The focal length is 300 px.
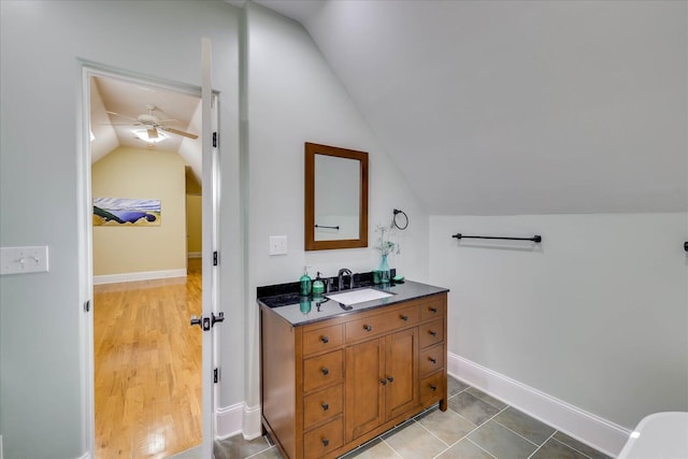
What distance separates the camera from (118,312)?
409 cm

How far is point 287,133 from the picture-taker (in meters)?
1.94

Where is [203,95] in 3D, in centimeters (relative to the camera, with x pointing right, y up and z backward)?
(-58, 55, -122)

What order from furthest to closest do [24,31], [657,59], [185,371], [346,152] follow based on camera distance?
[185,371] → [346,152] → [24,31] → [657,59]

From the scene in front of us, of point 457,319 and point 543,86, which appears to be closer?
point 543,86

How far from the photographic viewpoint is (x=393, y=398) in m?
1.81

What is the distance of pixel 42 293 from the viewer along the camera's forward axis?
140cm

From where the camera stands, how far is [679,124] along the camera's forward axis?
123 cm

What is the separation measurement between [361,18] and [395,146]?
89cm

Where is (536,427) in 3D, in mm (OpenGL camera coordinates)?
(1243, -1274, -1900)

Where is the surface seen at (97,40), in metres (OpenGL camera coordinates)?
(-1.25, 0.96, -1.50)

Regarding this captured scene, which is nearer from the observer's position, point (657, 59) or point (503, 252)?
point (657, 59)

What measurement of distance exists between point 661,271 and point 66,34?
3.21 m

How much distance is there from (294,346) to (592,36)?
6.03 feet

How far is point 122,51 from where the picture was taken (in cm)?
155

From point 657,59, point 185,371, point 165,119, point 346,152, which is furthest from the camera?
point 165,119

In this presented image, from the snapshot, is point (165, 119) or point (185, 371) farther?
point (165, 119)

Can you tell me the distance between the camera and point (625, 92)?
1.25 m

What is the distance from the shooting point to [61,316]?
143 centimetres

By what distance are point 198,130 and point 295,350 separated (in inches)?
155

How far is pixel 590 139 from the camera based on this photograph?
1467 millimetres

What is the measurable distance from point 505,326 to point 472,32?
1.95 metres

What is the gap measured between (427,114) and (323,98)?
74cm
